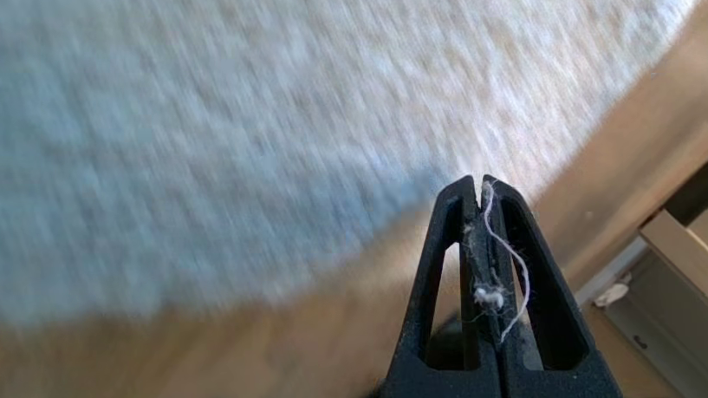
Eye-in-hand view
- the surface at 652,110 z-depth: 0.362 m
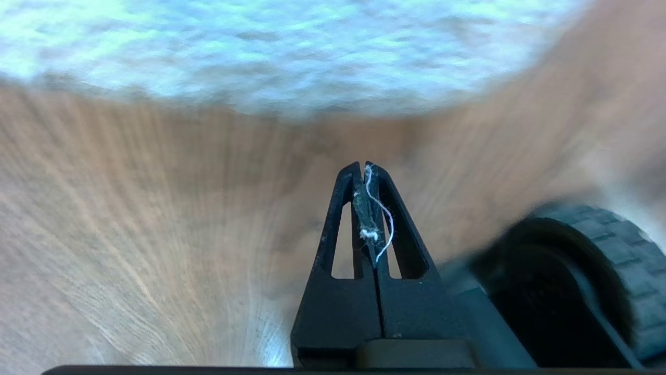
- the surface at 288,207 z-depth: 0.215 m
